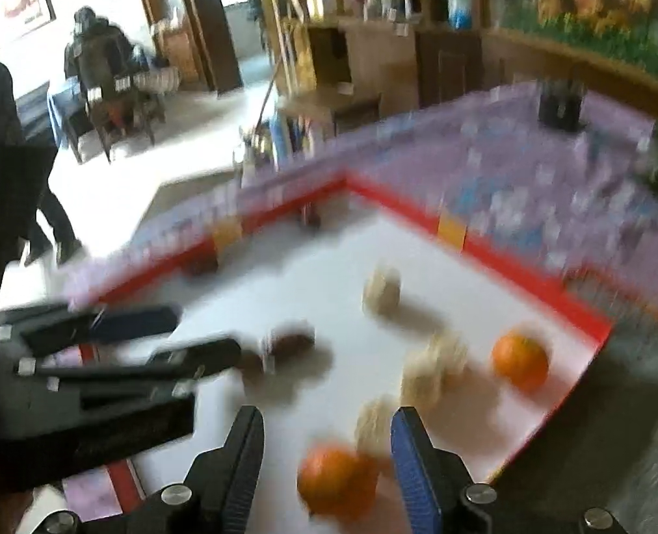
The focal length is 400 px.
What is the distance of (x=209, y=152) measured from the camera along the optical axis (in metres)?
2.438

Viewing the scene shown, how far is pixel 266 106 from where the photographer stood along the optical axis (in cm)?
232.7

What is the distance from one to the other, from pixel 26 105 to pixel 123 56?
143.8 cm

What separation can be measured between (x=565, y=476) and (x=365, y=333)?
0.470 feet

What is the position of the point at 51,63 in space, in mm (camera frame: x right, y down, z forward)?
(-2712, -2150, 2922)

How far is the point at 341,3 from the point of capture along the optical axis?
5.552 ft

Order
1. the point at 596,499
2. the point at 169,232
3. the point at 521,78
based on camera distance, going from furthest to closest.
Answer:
the point at 521,78 → the point at 169,232 → the point at 596,499

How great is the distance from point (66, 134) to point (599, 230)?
12.473 feet

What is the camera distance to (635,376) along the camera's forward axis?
0.620 feet

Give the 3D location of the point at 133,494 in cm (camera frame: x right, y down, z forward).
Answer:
(-9.8, 11.1, 15.8)

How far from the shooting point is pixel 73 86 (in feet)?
8.561

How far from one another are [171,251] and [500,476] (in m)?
0.272

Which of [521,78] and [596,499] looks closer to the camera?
[596,499]

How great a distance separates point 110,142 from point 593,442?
3.612 metres

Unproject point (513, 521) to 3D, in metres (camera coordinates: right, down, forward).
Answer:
(0.038, 0.049, 0.062)

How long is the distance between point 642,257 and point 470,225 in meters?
0.163

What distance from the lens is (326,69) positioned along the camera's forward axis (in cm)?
203.9

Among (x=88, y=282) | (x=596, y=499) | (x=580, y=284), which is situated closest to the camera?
(x=596, y=499)

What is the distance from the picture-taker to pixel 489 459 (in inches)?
6.58

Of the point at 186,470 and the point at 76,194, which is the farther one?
the point at 76,194

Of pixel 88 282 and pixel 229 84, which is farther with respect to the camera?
pixel 229 84

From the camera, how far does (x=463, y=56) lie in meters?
1.321

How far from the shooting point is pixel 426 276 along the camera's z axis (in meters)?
0.274
